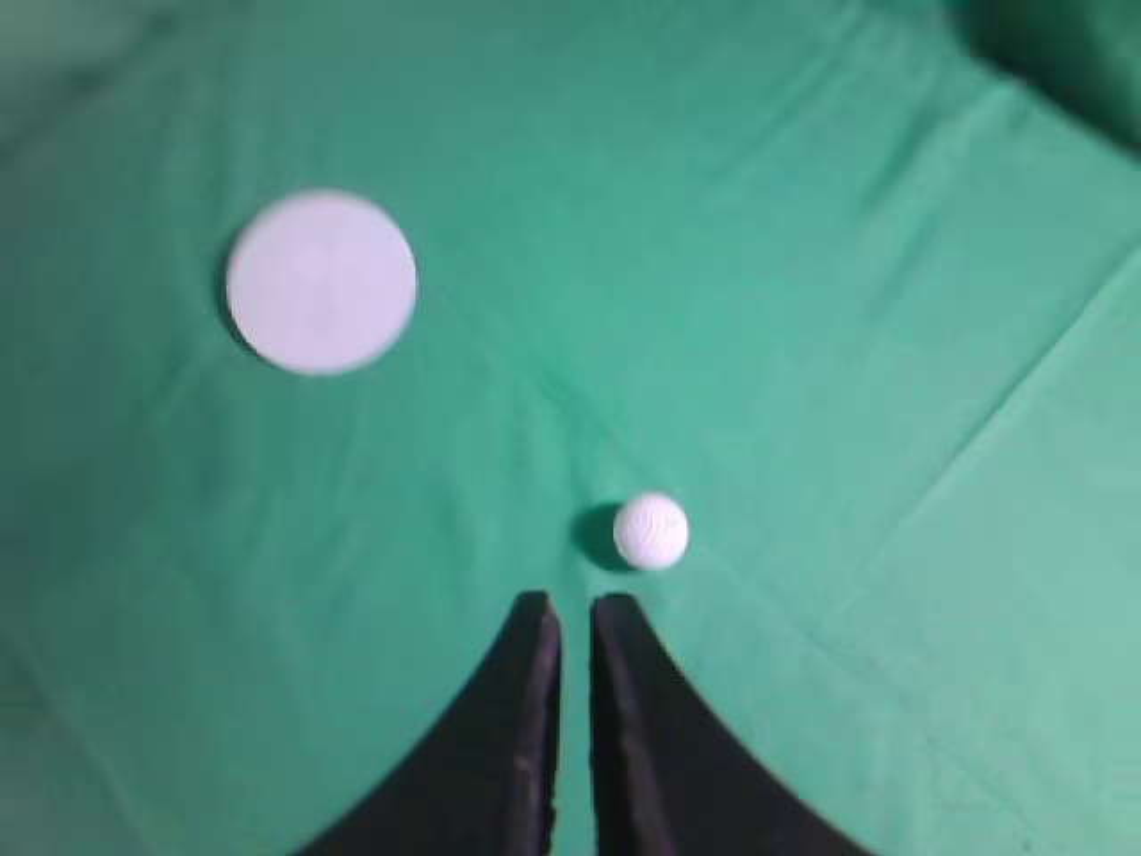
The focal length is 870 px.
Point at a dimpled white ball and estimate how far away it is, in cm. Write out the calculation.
Location: (651, 526)
Opposite edges: (652, 493), (652, 569)
Span in the image = 569 - 493 = 76 px
True span ≈ 4.0 cm
Distance from the camera = focal length · true span / span in the image = 870 · 4.0 / 76 = 45.8 cm
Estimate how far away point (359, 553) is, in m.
0.50
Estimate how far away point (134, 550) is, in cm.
51.5
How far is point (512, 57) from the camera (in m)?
0.64
